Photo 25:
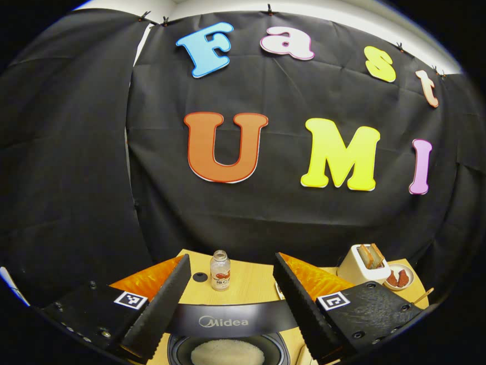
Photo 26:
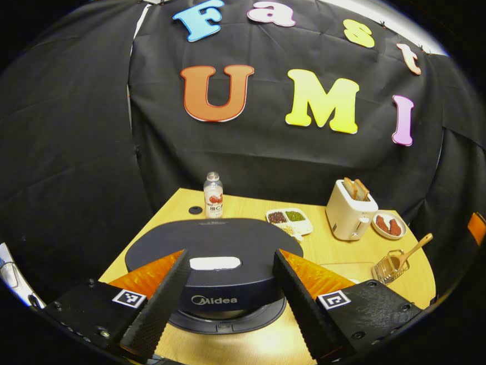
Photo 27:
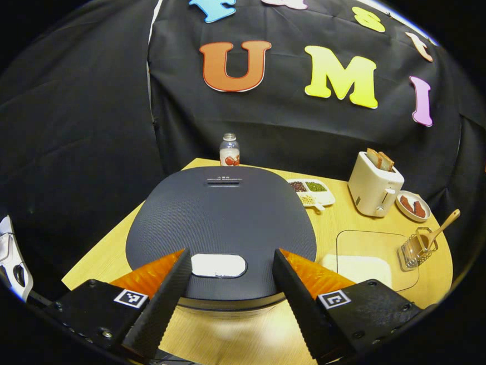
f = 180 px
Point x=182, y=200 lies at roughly 20.6 centimetres from the camera.
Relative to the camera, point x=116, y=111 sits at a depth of 55.5 centimetres.
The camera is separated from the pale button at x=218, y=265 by 13.5 centimetres.
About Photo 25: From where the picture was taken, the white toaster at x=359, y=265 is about 38.2 centimetres away.
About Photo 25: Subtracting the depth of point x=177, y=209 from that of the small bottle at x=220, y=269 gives -27.0 centimetres.
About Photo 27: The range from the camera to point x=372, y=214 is 40.5 centimetres.
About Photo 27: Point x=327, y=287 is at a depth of 8.0 centimetres.
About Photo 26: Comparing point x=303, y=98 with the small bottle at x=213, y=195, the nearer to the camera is the small bottle at x=213, y=195.
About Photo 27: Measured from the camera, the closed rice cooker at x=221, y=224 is 17.7 centimetres away.
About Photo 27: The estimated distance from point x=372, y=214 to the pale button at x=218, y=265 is 47.8 centimetres.
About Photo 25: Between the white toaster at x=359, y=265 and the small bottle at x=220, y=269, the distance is 40.3 centimetres.
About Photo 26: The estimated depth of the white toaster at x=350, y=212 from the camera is 43.6 centimetres.
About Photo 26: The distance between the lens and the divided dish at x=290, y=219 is 57.2 centimetres.
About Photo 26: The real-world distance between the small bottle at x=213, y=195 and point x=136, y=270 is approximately 43.3 centimetres.
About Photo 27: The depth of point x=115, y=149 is 61.5 centimetres.
